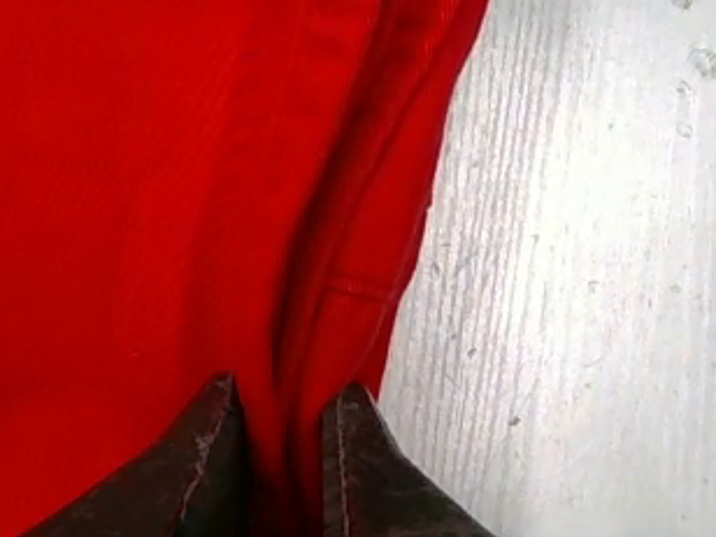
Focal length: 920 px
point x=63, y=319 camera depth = 0.16 metres
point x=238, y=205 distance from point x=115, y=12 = 0.05 metres
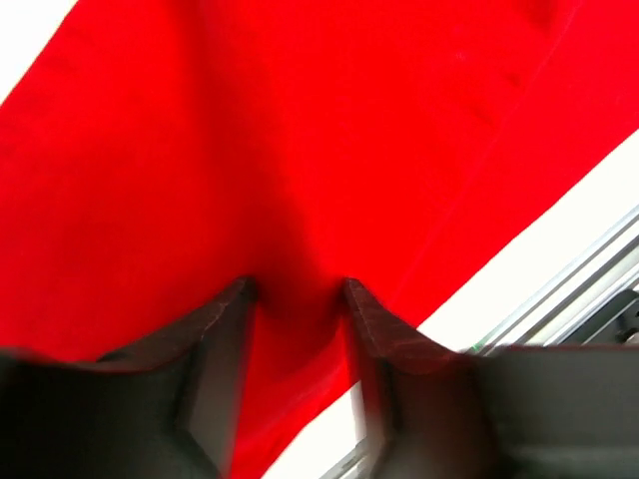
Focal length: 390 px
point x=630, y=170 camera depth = 0.21 metres
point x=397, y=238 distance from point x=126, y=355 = 0.12 metres
